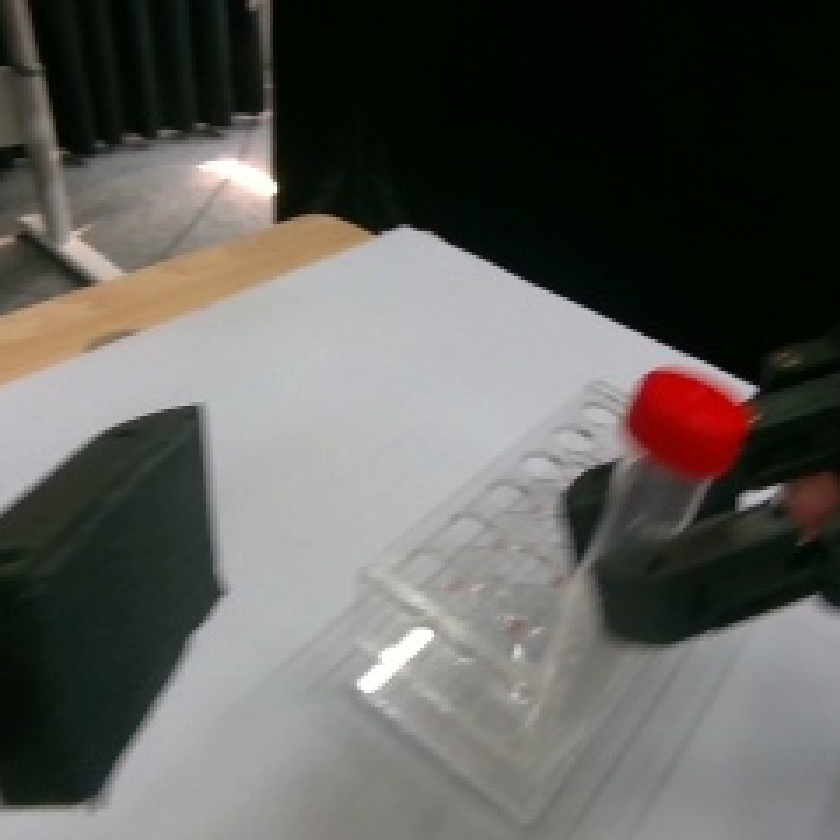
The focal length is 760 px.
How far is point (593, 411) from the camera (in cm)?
32.4
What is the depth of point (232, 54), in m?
2.33
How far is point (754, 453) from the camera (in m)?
0.17
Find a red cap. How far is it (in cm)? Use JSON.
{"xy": [687, 425], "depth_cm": 13.2}
